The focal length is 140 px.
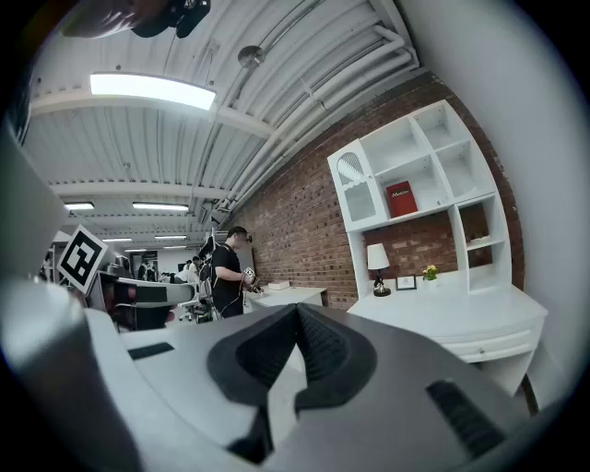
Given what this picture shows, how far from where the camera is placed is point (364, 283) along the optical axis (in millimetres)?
1021

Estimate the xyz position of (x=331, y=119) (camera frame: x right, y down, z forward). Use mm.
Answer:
(396, -1359, 1348)

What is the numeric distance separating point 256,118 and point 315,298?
2.334 metres

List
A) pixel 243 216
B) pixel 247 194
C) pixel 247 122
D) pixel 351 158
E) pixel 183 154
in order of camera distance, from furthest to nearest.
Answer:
pixel 243 216, pixel 247 194, pixel 183 154, pixel 247 122, pixel 351 158

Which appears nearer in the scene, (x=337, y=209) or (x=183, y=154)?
(x=337, y=209)

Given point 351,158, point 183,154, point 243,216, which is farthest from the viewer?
point 243,216

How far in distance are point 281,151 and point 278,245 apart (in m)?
1.407

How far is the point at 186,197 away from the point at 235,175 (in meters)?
1.517

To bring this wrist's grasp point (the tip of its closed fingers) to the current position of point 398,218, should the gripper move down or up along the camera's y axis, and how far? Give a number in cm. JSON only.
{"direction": "up", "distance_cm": 15.2}

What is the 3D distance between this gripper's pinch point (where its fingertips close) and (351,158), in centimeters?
113.4

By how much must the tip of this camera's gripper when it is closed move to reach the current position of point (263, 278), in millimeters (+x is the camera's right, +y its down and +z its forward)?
(-644, 781, 2429)

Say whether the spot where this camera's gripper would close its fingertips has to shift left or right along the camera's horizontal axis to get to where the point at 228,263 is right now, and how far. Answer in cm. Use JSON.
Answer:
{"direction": "left", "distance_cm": 65.4}

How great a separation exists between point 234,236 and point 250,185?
1282 millimetres

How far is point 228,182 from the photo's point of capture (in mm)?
2832

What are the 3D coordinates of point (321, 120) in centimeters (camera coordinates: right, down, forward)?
(27.0, -131.4, 133.1)

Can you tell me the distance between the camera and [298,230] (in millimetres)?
1844

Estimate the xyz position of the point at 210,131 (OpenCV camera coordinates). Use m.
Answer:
(-1.198, -1.425, 1.482)

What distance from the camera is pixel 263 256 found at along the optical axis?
8.228 ft

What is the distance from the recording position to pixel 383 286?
928mm

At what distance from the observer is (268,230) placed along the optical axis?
7.729 ft

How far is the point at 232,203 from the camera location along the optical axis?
294.6 centimetres

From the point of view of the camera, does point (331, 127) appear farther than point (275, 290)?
No

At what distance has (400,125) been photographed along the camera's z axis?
713mm

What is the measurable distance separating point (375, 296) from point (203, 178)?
339.9 cm

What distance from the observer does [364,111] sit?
1.108 meters

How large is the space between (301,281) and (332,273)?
50.6cm

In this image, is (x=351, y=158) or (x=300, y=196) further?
(x=300, y=196)
